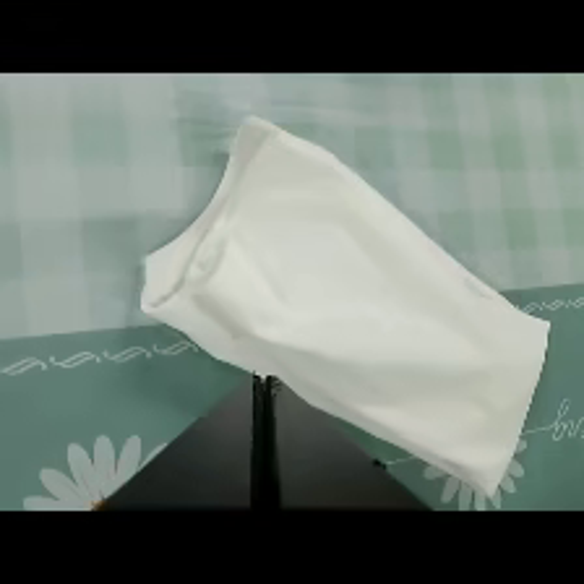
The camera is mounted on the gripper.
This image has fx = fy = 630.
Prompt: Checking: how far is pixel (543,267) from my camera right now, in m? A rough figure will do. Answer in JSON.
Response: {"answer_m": 0.60}

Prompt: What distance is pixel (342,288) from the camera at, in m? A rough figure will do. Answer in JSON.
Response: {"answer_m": 0.49}

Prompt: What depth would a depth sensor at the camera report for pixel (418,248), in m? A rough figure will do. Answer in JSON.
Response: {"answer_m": 0.51}

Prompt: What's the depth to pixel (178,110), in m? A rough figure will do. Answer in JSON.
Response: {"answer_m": 0.46}

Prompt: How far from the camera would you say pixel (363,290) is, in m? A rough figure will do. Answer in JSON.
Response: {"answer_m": 0.49}

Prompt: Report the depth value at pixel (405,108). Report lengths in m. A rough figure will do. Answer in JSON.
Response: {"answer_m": 0.55}

